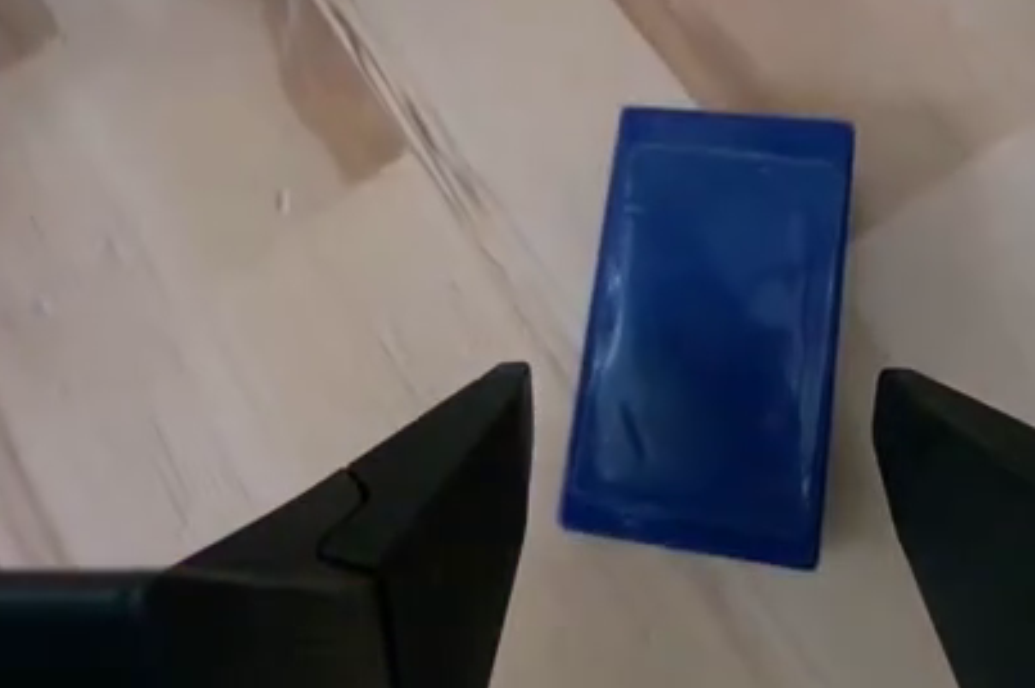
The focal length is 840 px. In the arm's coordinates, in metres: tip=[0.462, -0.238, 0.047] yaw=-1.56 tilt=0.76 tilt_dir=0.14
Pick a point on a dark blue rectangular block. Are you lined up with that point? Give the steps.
Dark blue rectangular block: at (712, 335)
Going straight down, the gripper lands at: (707, 419)
Offset right in the picture ≈ 0.001 m
Offset up in the picture ≈ 0.011 m
Picture right, in the arm's axes = (cos(yaw), sin(yaw)) = (cos(-1.56), sin(-1.56)) = (0.011, -1.000)
Picture up, in the arm's axes = (-sin(yaw), cos(yaw)) = (1.000, 0.011)
Move = offset right · picture right + offset up · picture up = 0.001 · (0.011, -1.000) + 0.011 · (1.000, 0.011) = (0.011, -0.001) m
Goal = tip + move = (0.462, -0.238) + (0.011, -0.001) = (0.473, -0.239) m
Length of the move = √(0.011² + (-0.001)²) = 0.011 m
Lined up (within 0.02 m)? 0.011 < 0.02, so yes
